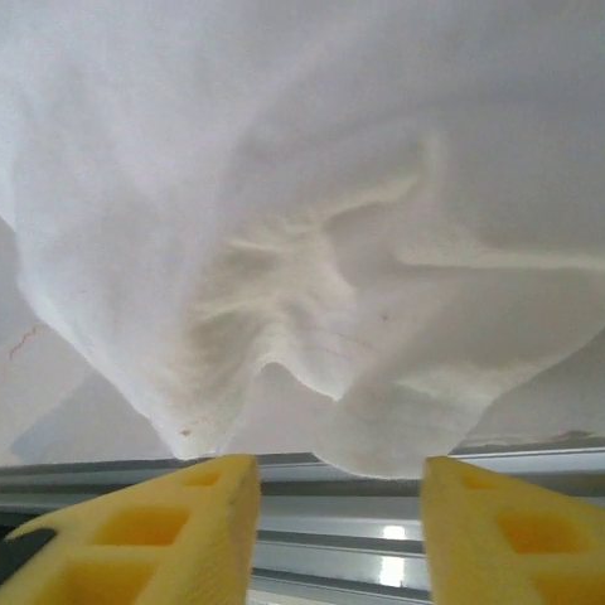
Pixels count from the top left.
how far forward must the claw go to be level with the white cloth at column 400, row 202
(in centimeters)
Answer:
1.7 cm
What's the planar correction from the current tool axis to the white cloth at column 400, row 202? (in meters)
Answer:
right by 0.010 m, up by 0.049 m
